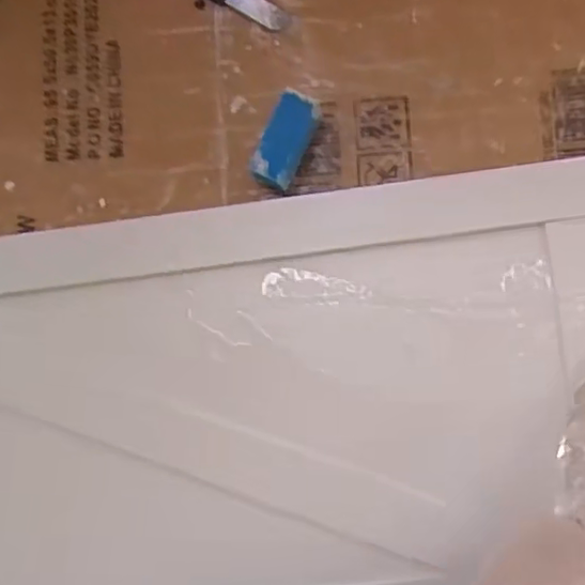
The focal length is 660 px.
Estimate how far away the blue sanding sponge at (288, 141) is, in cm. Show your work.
Edges: (303, 96), (264, 186)
True size: about 6.7 cm
Size in pixels = sqrt((303 - 264)^2 + (186 - 96)^2) = 98 px
Distance = focal length * true size / size in pixels = 660 * 6.7 / 98 = 45.1 cm
